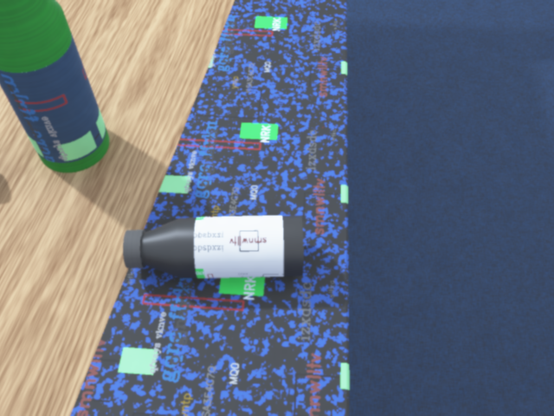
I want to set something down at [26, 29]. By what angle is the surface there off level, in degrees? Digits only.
64
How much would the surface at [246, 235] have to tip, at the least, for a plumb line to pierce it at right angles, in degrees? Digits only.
9
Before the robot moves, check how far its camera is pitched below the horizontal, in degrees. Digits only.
56
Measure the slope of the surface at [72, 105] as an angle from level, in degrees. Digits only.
90
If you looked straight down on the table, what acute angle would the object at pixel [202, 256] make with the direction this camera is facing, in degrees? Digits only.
88
